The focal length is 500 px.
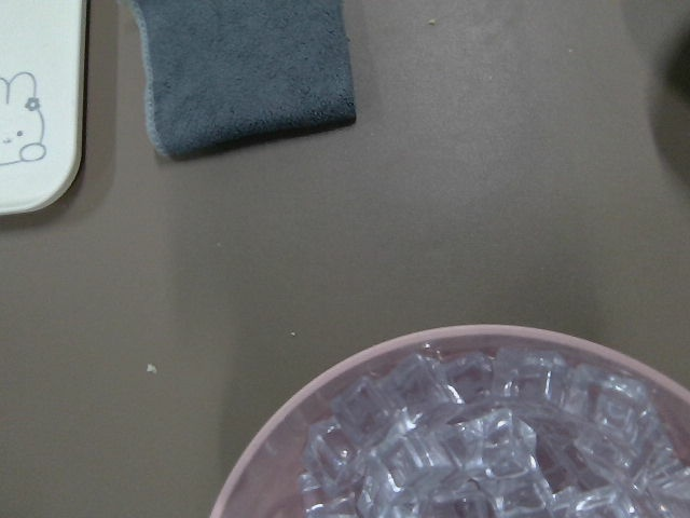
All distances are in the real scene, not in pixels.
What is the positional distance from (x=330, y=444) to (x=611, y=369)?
10.9 centimetres

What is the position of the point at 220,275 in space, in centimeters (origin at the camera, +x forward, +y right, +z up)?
(28.9, -7.3, -1.1)

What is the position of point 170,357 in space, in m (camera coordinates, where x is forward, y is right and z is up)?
(0.285, -0.100, -0.057)

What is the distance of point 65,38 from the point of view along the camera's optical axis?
1.079 ft

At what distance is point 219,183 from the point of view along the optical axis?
29.9 centimetres

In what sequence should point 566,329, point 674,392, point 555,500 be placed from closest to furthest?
point 674,392 < point 555,500 < point 566,329

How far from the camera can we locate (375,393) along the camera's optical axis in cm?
19.3

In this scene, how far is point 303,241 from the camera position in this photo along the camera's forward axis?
0.28 m

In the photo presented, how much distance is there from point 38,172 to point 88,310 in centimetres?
9.6

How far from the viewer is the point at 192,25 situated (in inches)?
12.14

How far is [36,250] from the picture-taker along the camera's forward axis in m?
0.31

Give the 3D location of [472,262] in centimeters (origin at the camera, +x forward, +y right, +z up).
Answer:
(26.9, 6.8, -0.3)

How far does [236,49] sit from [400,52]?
98 millimetres

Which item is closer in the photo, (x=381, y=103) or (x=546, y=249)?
(x=546, y=249)

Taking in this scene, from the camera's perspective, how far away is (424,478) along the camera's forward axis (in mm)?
196

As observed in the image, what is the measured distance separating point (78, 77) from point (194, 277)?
15.4 cm

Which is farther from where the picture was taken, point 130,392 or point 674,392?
point 130,392

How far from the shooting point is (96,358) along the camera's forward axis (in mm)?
292

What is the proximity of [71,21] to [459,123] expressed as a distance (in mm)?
264

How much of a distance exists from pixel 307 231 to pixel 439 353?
0.419ft

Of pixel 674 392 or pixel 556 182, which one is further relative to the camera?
pixel 556 182

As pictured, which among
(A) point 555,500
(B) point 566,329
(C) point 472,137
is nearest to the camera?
(A) point 555,500

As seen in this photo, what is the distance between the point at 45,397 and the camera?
0.29m
